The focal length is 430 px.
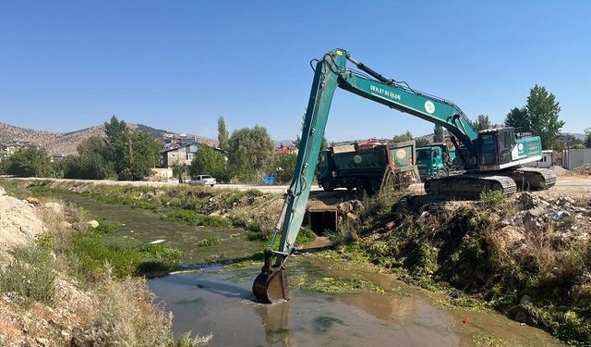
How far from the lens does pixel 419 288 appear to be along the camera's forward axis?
11680mm

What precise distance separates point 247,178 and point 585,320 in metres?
40.0

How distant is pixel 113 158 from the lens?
68000 mm

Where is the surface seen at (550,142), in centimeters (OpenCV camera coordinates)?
(2997, -368, 5038)

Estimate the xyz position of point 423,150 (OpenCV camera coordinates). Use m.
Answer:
(7.69, -1.39, 25.80)

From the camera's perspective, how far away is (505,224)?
12211 mm

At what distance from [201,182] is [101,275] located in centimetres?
3280

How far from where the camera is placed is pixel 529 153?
56.3ft

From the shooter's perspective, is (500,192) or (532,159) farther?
(532,159)

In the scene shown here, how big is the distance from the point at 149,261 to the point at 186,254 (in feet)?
6.96

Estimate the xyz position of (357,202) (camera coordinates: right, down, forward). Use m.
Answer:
(2.94, 1.35, 20.27)

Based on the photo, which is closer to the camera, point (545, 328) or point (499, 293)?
point (545, 328)

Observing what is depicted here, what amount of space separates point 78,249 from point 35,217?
562cm

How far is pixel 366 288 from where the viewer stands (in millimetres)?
11562

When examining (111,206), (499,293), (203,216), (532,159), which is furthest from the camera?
(111,206)

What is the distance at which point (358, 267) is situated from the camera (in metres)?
13.9

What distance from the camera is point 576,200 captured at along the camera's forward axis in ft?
43.7

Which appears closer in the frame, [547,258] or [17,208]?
[547,258]

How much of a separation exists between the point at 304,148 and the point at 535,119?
50.3 meters

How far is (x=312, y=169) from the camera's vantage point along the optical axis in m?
11.3

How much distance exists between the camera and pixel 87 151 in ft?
254

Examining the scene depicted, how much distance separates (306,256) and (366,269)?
9.18 ft

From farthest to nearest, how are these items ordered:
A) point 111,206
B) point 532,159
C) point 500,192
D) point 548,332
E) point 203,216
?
point 111,206
point 203,216
point 532,159
point 500,192
point 548,332
